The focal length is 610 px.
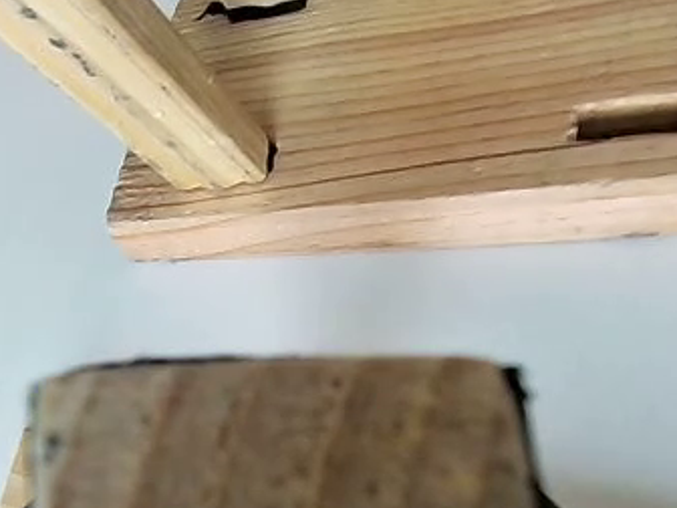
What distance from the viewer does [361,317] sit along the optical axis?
0.216 metres

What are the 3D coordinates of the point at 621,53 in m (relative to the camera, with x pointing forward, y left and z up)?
(0.214, -0.086, 0.060)

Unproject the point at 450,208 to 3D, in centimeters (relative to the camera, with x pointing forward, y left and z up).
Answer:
(20.6, -3.5, 1.4)

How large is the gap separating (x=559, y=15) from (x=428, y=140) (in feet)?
0.199

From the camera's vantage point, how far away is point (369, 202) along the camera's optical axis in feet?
0.693

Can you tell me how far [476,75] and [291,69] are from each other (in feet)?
0.238

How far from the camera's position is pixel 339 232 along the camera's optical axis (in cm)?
22.1

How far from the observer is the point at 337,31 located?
261 millimetres

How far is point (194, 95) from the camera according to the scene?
18.9cm

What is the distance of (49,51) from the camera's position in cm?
16.7

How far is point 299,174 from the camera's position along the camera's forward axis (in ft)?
0.734

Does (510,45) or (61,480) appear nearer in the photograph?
(61,480)

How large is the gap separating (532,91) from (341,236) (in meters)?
0.075

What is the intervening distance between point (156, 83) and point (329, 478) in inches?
6.01

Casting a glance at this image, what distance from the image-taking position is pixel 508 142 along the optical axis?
0.207m

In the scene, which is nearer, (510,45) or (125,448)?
(125,448)

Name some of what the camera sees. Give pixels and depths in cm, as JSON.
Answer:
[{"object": "short crossbar", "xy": [281, 458], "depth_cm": 5.3}]
